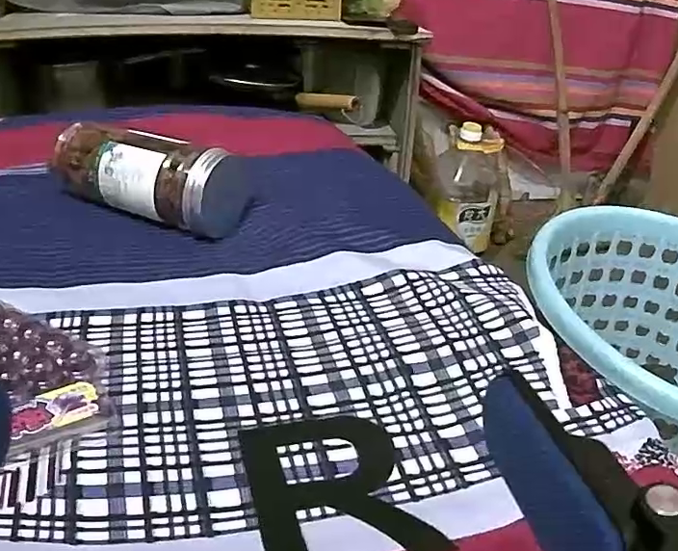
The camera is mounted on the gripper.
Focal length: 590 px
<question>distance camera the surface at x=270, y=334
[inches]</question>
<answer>11.8</answer>
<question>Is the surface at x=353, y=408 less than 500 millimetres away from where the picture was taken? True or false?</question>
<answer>true</answer>
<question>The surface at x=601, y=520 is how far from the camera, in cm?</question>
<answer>7.3</answer>
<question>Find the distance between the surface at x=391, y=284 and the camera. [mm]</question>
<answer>339</answer>
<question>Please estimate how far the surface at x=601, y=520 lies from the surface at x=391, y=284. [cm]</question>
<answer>26.8</answer>
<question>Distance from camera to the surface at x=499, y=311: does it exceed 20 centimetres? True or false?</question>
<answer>true</answer>
